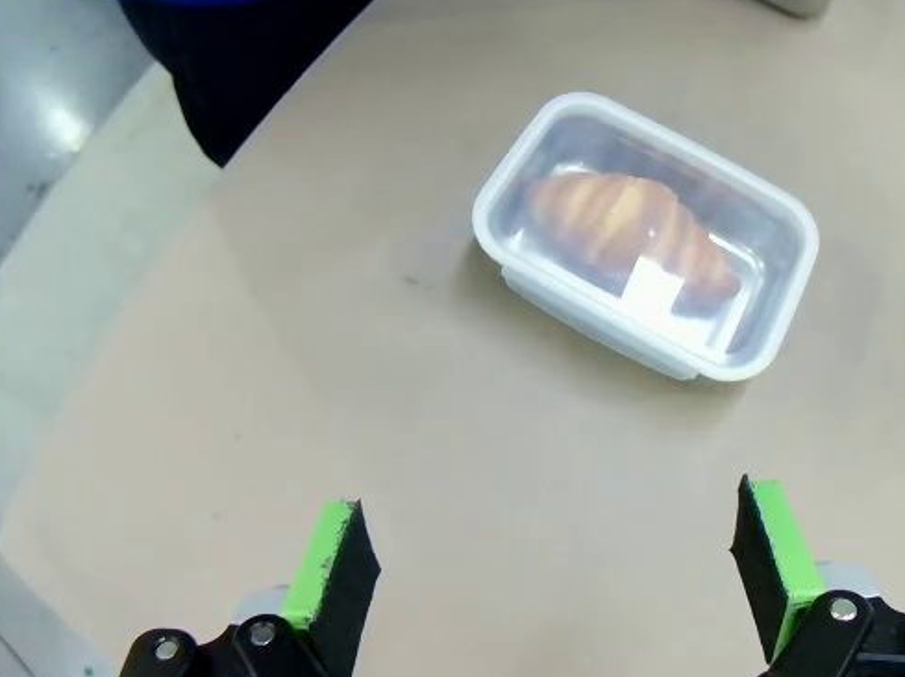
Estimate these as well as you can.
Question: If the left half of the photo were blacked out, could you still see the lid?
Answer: Yes.

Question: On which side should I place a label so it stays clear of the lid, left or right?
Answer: Left.

